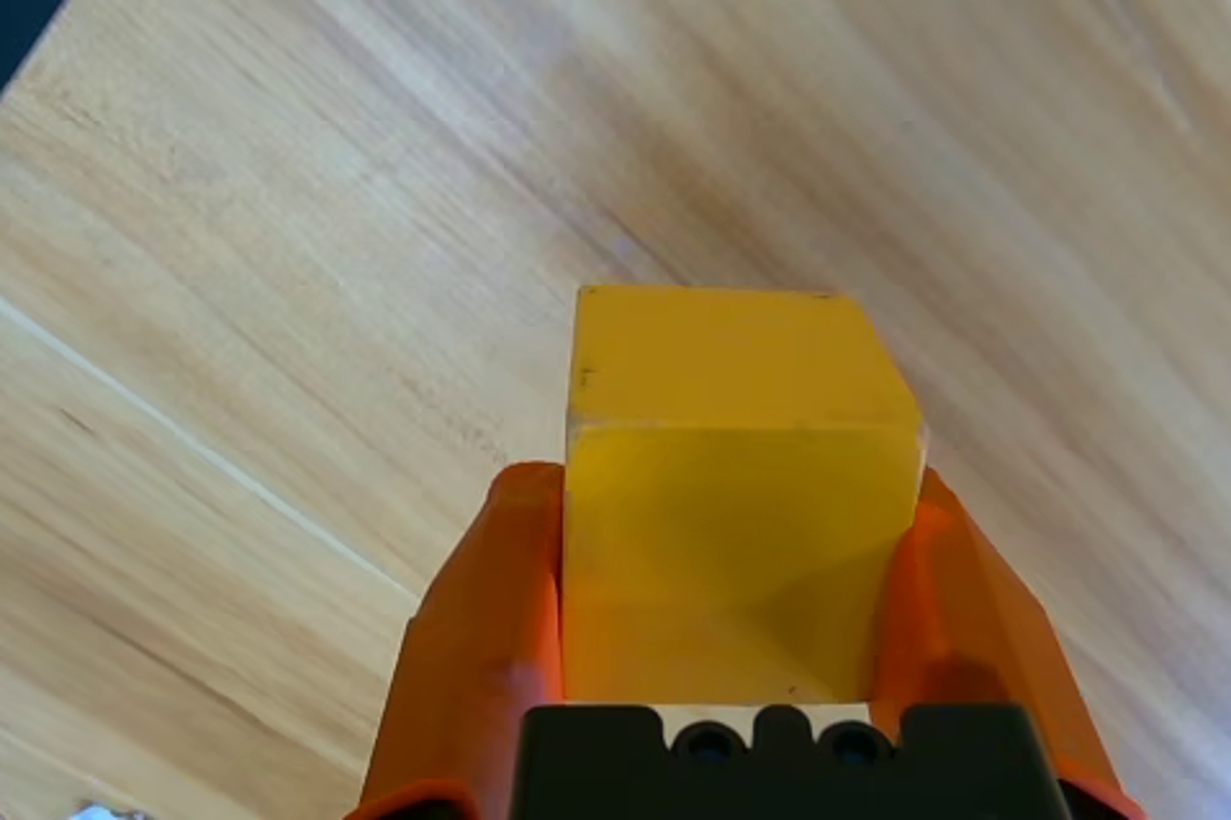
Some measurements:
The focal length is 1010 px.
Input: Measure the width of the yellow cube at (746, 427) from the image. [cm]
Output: About 4.1 cm across.
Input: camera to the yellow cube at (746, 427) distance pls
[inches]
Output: It's roughly 4.4 in from the lens.
